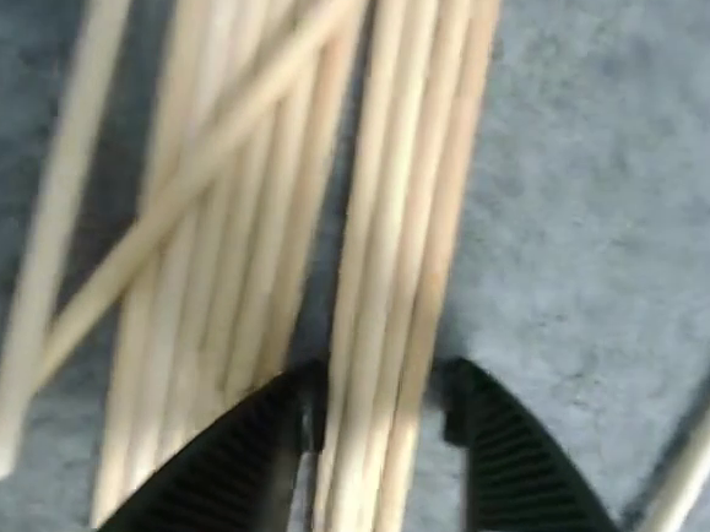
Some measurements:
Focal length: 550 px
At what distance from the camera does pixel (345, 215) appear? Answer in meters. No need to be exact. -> about 0.11 m
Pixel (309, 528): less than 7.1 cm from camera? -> no
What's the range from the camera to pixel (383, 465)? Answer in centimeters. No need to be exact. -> about 11 cm
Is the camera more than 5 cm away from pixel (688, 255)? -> yes
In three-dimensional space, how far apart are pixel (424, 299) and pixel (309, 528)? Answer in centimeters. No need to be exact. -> about 6 cm
